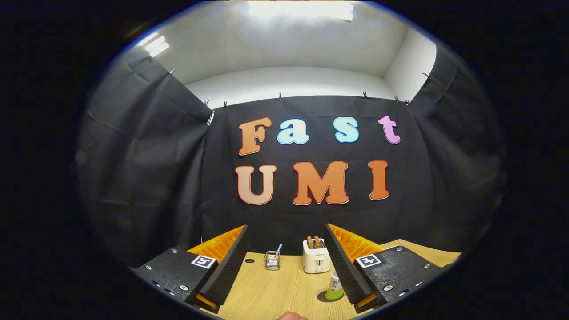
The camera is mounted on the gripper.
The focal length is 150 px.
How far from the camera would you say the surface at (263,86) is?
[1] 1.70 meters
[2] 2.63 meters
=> [1]
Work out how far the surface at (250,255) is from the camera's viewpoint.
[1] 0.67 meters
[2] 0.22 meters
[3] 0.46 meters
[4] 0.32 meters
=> [1]
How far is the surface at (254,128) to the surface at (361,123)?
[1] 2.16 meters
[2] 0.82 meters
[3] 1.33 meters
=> [2]
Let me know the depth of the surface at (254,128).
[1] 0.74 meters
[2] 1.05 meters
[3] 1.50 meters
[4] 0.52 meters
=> [2]
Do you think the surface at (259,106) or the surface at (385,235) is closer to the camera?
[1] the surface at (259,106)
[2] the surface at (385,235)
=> [2]
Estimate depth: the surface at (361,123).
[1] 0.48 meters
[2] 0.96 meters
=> [2]
